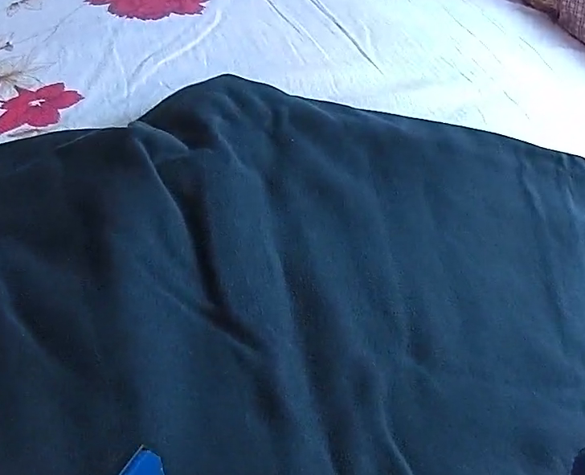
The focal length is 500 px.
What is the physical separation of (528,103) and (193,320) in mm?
429

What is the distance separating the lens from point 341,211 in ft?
0.824

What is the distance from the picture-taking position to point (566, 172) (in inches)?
13.16

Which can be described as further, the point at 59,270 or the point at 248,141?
the point at 248,141

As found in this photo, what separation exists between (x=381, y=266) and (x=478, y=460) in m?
0.103

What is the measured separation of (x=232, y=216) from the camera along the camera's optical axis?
0.220 m

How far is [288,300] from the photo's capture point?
21.1 cm

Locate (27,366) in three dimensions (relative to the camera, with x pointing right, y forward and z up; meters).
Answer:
(-0.092, 0.148, -0.040)

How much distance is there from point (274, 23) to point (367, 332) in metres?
0.295

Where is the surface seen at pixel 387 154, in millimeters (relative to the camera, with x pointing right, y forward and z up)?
(54, 284, 49)

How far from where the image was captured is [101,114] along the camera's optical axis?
0.884ft

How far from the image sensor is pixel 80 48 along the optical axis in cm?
30.7

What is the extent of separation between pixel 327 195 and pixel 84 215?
0.121m

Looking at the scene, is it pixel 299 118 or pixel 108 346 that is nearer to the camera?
pixel 108 346

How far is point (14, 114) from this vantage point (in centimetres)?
25.3

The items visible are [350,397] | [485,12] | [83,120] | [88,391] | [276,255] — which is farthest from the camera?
[485,12]

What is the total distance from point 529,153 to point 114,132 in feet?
0.907

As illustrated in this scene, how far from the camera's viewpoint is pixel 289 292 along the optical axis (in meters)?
0.215

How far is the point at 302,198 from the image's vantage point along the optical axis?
0.811ft

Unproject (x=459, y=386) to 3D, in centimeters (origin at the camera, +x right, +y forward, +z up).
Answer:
(7.5, 20.8, -6.7)

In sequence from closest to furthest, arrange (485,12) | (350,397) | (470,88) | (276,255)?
(350,397) < (276,255) < (470,88) < (485,12)

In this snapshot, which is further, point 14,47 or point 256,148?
point 14,47

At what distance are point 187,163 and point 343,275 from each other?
89mm
